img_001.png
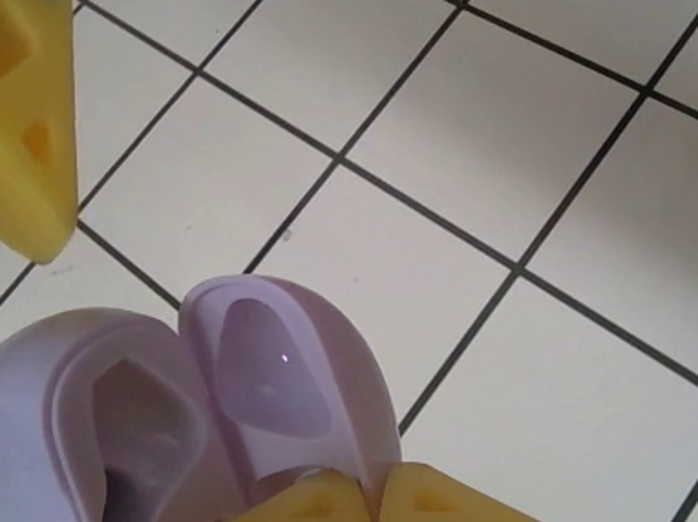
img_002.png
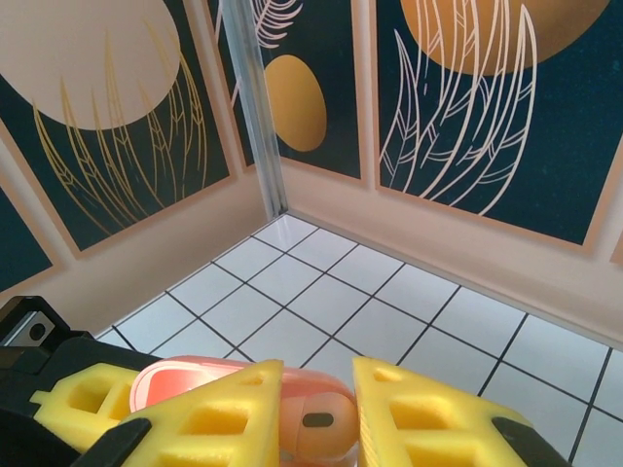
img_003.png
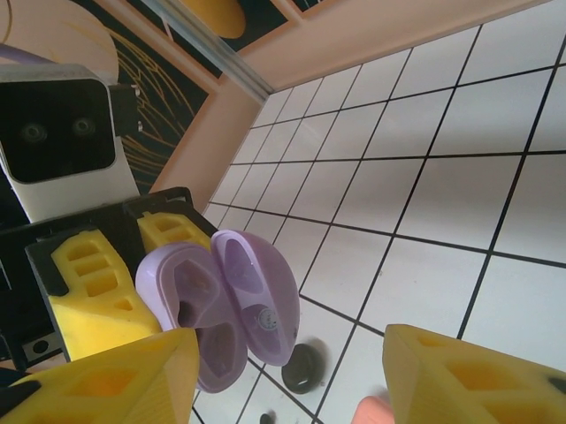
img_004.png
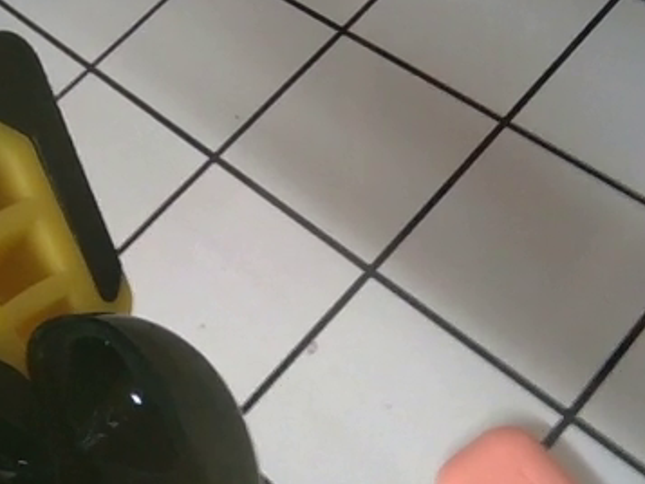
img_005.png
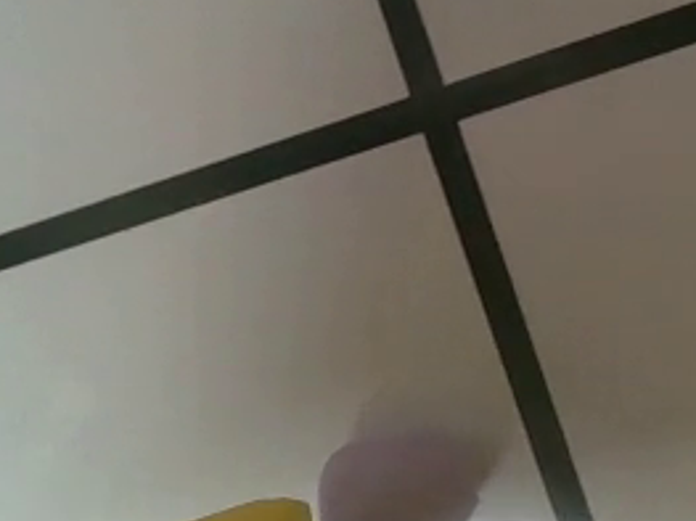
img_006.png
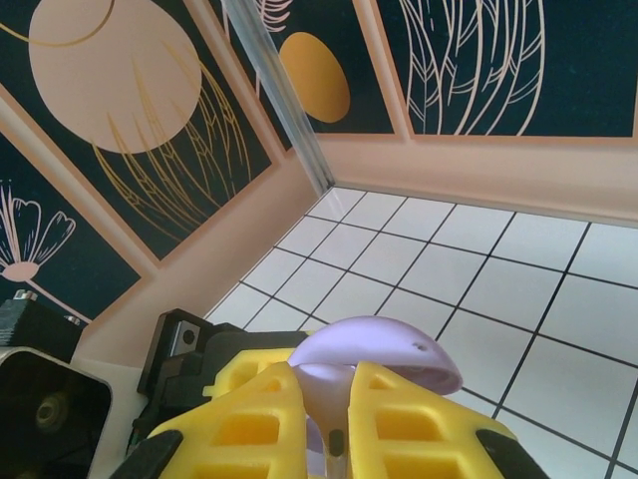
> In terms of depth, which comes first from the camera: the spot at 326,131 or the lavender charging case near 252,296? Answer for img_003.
The lavender charging case near 252,296.
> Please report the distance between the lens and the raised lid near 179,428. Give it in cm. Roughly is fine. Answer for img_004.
8 cm.
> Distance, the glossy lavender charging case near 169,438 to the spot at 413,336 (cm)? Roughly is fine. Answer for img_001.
22 cm.
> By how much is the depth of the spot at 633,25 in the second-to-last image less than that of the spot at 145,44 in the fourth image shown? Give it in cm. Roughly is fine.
30 cm.
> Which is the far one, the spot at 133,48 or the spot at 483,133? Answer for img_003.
The spot at 133,48.
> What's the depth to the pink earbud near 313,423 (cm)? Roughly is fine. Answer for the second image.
8 cm.
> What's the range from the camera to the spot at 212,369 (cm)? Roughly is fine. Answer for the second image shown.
10 cm.
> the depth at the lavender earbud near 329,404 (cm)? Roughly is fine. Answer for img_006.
9 cm.
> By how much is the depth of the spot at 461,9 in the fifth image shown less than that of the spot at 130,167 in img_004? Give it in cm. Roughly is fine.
26 cm.
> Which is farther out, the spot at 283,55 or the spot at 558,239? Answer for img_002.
The spot at 283,55.
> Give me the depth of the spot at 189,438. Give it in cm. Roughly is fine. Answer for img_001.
9 cm.
